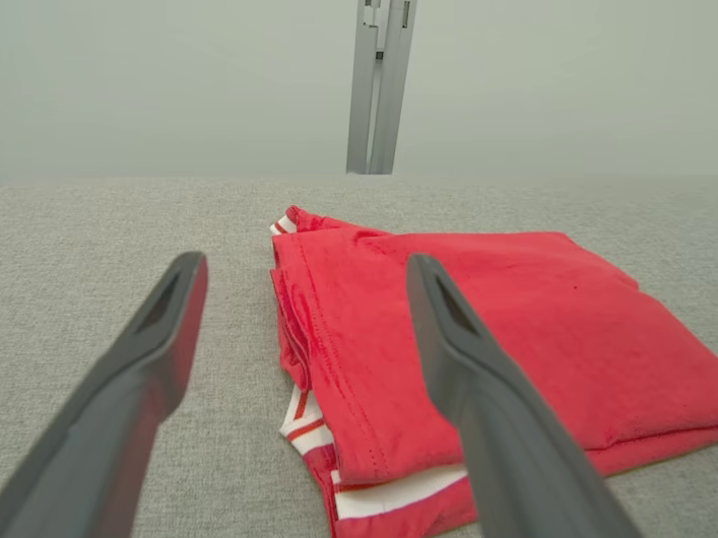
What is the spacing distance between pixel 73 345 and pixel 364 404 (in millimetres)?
166

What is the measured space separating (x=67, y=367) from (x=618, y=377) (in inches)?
10.80

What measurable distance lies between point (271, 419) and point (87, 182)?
1.093 feet

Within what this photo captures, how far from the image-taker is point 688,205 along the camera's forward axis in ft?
1.61

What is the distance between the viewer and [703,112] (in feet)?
2.83

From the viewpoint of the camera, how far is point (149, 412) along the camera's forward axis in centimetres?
7.4

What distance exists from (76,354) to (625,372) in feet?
0.91

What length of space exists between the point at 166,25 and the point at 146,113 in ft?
0.43

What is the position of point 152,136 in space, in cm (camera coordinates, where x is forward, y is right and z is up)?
(72.4, -31.8, 20.6)

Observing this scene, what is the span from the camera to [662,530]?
0.22m

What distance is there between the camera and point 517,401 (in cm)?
8.2

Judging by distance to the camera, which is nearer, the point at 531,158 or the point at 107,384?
the point at 107,384

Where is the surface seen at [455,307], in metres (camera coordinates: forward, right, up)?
(0.100, 0.018, -0.007)

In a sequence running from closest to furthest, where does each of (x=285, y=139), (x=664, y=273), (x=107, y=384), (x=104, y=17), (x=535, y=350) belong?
(x=107, y=384)
(x=535, y=350)
(x=664, y=273)
(x=104, y=17)
(x=285, y=139)

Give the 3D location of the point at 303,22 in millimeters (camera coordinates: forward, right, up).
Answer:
(675, -78, 347)

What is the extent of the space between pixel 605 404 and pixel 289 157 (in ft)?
2.07

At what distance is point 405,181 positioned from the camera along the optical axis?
1.601ft

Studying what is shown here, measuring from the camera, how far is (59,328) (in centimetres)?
26.6

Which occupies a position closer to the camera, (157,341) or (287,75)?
(157,341)

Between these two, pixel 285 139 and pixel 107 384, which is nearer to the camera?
pixel 107 384

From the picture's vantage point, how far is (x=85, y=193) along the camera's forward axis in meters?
0.41

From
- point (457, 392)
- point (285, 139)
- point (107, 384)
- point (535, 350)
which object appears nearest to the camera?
point (107, 384)

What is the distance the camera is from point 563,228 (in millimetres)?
414
